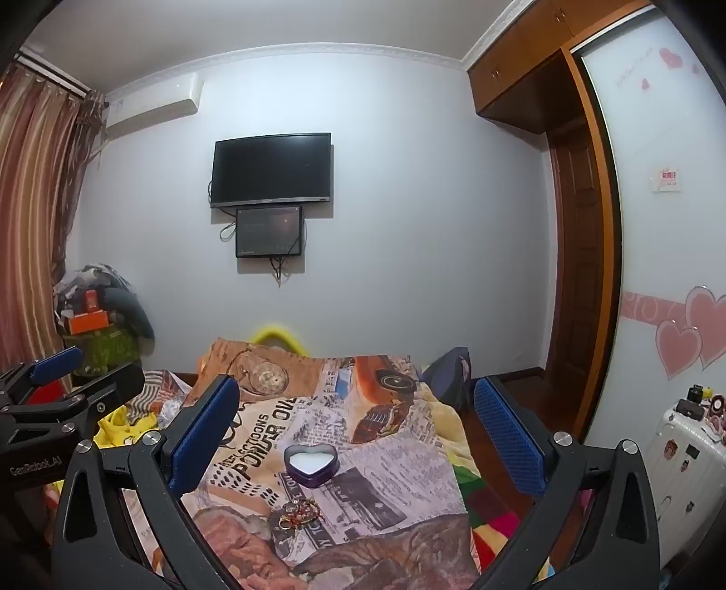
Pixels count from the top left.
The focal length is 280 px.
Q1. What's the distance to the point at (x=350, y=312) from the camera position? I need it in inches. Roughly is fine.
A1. Around 68 inches.

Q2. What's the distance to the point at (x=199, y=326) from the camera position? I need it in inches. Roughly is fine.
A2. Around 64 inches.

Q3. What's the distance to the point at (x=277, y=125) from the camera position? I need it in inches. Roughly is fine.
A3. Around 59 inches.

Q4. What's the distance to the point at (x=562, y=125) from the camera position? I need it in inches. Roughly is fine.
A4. Around 54 inches.

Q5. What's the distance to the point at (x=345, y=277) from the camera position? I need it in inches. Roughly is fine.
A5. Around 66 inches.

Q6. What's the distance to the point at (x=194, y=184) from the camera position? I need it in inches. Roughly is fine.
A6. Around 58 inches.

